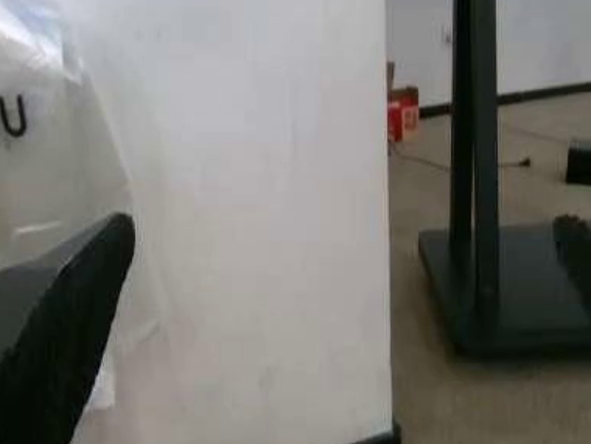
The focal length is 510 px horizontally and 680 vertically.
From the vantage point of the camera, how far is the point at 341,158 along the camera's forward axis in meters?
0.62

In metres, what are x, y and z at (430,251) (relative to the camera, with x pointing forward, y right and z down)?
(1.222, 0.325, 0.053)

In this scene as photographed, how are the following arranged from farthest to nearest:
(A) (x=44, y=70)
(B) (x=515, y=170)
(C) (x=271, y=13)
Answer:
(B) (x=515, y=170)
(C) (x=271, y=13)
(A) (x=44, y=70)

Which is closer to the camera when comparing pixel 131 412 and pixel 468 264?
pixel 131 412

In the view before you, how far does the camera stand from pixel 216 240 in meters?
0.59

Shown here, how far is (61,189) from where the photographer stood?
491 millimetres

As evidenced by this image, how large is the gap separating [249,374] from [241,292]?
0.09 meters

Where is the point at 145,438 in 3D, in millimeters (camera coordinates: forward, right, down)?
(610, -183, 197)

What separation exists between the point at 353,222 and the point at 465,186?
0.57 meters

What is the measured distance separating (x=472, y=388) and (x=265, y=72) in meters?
0.57

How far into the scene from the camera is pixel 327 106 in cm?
60.2

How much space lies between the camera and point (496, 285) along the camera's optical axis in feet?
3.24

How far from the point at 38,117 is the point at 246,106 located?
8.47 inches

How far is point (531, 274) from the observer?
3.509 ft

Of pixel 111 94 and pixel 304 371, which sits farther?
pixel 304 371

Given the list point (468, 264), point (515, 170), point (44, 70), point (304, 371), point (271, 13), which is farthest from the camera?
point (515, 170)

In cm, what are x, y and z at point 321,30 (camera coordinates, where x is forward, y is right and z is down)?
(58.2, 3.0, -16.6)

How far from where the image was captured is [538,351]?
2.939 ft

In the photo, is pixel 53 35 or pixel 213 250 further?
pixel 213 250

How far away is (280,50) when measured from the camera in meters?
0.57

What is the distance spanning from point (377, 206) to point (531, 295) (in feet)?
1.71

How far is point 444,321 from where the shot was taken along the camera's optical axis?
1.01 m

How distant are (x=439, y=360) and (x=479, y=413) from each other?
0.15 meters
